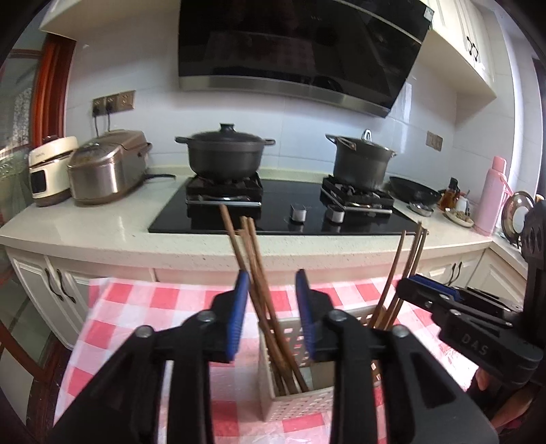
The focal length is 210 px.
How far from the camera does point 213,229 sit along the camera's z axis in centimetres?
44.1

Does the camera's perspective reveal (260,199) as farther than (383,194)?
No

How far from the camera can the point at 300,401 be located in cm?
13.3

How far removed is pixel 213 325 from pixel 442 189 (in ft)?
5.334

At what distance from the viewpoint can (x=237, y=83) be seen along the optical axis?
0.649 m

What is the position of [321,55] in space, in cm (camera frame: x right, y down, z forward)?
(17.9, -60.7, 56.2)

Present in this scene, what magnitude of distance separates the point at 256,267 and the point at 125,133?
0.712m

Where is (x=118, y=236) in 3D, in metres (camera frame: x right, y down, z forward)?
(-0.335, 0.026, 0.371)

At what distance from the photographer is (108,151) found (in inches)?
17.63

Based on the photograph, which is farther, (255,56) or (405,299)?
(255,56)

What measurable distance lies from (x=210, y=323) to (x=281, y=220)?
44.4cm

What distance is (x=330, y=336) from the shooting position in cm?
7.5

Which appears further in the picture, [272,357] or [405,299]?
[272,357]

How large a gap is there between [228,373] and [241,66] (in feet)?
2.788

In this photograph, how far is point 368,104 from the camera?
0.738 metres

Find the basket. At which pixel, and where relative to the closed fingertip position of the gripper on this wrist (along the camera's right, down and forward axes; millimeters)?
(300, 403), offset (26, 128, 9)

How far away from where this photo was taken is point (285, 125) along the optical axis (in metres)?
0.840

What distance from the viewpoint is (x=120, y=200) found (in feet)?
1.781
